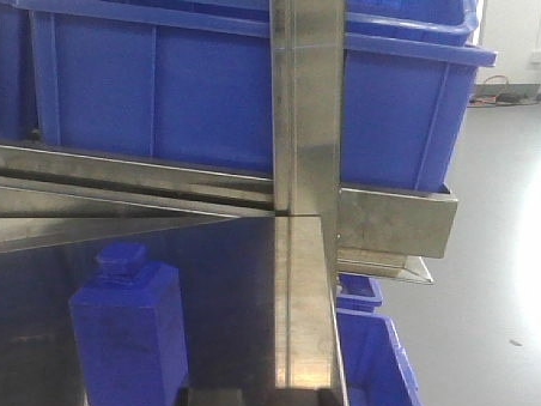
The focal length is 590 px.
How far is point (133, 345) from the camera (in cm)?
30.4
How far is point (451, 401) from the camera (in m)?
1.429
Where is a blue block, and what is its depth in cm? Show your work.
Location: (127, 310)
Opposite edges: (76, 334), (182, 324)
Apparent size = √((182 − 76)² + (334 − 324)²) = 106 px
Actual size ≈ 5.5 cm
Depth = focal length × actual size / apparent size = 590 × 5.5 / 106 = 30.6 cm
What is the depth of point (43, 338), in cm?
39.4
